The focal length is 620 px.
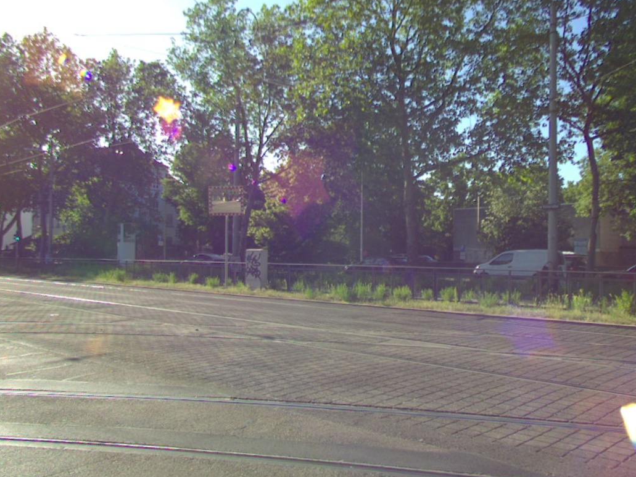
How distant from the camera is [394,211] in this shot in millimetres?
56595

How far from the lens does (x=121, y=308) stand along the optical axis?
16.1 metres

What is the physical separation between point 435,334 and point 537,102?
1822 cm

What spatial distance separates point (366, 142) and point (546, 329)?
24514mm

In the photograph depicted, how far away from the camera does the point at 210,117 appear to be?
124 feet

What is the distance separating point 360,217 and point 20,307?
136 feet

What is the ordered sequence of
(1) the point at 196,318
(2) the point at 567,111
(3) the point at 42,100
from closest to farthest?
(1) the point at 196,318 → (2) the point at 567,111 → (3) the point at 42,100

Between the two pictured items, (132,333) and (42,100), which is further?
(42,100)

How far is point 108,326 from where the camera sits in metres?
12.1

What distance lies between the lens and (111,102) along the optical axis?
48.2m

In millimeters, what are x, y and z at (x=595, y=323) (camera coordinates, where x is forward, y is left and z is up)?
(11664, -5319, -1572)

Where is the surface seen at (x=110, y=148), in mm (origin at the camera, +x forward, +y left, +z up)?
(57741, 19284, 8175)

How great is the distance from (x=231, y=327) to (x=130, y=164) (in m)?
43.9

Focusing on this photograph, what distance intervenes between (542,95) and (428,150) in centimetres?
965

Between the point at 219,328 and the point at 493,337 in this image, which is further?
the point at 219,328

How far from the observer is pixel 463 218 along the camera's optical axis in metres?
70.2

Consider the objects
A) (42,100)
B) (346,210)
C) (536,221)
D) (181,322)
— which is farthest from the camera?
(346,210)

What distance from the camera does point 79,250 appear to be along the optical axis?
167 ft

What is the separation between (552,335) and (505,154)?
21511 millimetres

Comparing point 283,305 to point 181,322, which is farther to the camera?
point 283,305

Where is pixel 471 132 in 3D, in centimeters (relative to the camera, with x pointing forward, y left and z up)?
(2923, -738, 493)

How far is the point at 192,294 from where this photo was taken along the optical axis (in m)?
20.9

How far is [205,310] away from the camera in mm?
15216
